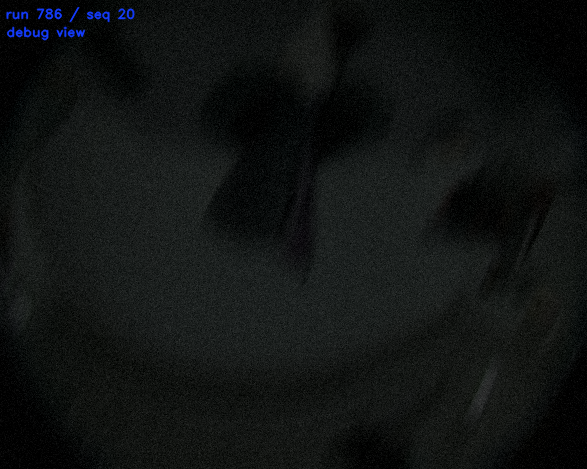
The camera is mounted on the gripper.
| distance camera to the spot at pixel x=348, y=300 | 840 millimetres |
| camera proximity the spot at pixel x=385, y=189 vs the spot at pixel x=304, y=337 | the spot at pixel x=385, y=189 |
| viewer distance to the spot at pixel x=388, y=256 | 817 millimetres |
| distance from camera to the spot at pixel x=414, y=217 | 792 millimetres |
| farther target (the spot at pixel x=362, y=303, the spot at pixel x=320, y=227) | the spot at pixel x=362, y=303 |
